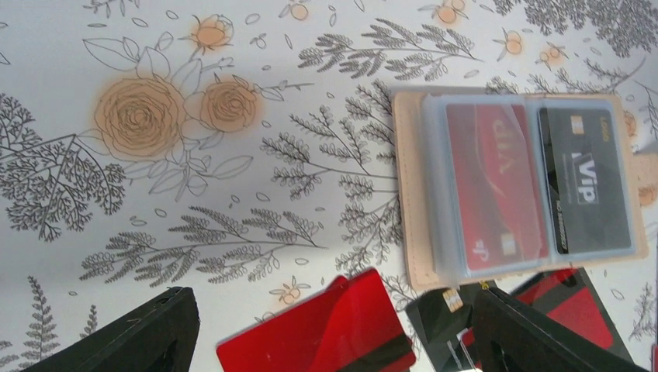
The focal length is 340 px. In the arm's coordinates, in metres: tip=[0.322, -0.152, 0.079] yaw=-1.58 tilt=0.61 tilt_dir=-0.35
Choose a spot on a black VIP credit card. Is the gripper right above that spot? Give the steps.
Black VIP credit card: at (586, 191)
Going straight down, the gripper lands at: (304, 274)
Offset right in the image ≈ 0.166 m
Offset up in the image ≈ 0.043 m
Image right, in the arm's axes = (cos(yaw), sin(yaw)) = (cos(-1.58), sin(-1.58)) = (-0.009, -1.000)
Image up, in the arm's axes = (-sin(yaw), cos(yaw)) = (1.000, -0.009)
Move = offset right × image right + offset up × image up = 0.166 × (-0.009, -1.000) + 0.043 × (1.000, -0.009) = (0.042, -0.166) m
Target = tip + move = (0.322, -0.152) + (0.042, -0.166) = (0.364, -0.318) m
Distance to move = √(0.042² + (-0.166)²) = 0.171 m
Lined up (within 0.02 m)? 0.171 ≥ 0.02, so no
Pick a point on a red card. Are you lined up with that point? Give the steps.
Red card: at (339, 333)
Going straight down, the gripper lands at: (304, 274)
Offset right in the image ≈ 0.018 m
Offset up in the image ≈ -0.030 m
Image right, in the arm's axes = (cos(yaw), sin(yaw)) = (cos(-1.58), sin(-1.58)) = (-0.009, -1.000)
Image up, in the arm's axes = (-sin(yaw), cos(yaw)) = (1.000, -0.009)
Move = offset right × image right + offset up × image up = 0.018 × (-0.009, -1.000) + (-0.030) × (1.000, -0.009) = (-0.030, -0.018) m
Target = tip + move = (0.322, -0.152) + (-0.030, -0.018) = (0.292, -0.170) m
Distance to move = √((-0.030)² + (-0.018)²) = 0.035 m
Lined up (within 0.02 m)? 0.035 ≥ 0.02, so no
